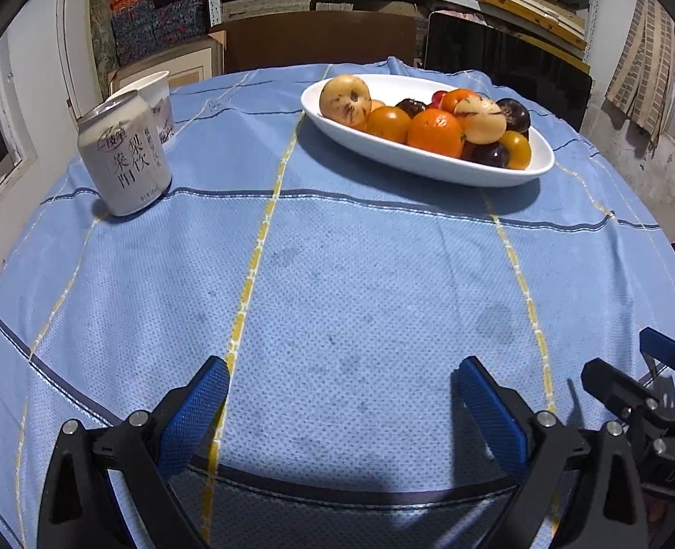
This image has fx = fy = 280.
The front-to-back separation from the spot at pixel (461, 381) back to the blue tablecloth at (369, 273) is 4.2 centimetres.
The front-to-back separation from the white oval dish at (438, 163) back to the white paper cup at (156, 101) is 3.6 centimetres.
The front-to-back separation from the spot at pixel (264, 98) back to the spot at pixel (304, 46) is 57.8 centimetres.
